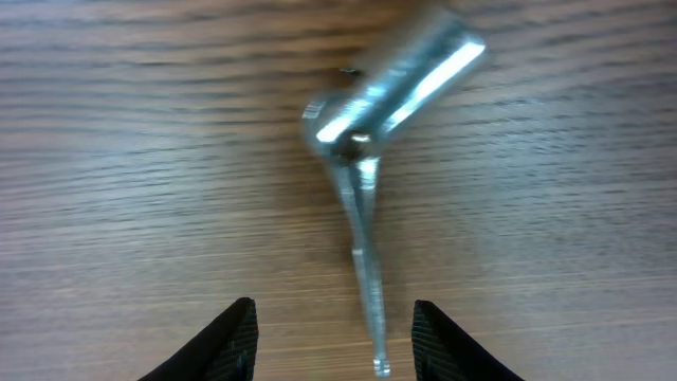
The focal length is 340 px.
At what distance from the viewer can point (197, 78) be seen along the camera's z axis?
0.234 feet

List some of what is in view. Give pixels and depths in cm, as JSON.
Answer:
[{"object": "table", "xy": [128, 159], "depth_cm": 8.5}]

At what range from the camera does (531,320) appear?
148 mm

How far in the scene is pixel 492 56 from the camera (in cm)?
7.0

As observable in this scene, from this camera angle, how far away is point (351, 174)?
8.5cm

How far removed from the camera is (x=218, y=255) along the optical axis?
0.366ft

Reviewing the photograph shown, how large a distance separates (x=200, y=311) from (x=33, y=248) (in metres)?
0.059

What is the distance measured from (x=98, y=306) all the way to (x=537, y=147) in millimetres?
159

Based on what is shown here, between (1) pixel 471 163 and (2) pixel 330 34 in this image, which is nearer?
(2) pixel 330 34

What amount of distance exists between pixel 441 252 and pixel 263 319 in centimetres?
7.7

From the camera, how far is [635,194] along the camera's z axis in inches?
3.86

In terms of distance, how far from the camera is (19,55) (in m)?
0.067

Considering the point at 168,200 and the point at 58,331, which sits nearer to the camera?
the point at 168,200

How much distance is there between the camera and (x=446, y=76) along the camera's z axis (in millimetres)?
67

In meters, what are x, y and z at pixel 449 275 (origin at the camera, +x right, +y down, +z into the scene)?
(0.041, 0.031, 0.123)

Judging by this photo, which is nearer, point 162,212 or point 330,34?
point 330,34

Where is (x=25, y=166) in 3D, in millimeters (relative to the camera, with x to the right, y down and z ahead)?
(-78, -6, 85)

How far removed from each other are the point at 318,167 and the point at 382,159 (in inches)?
0.64
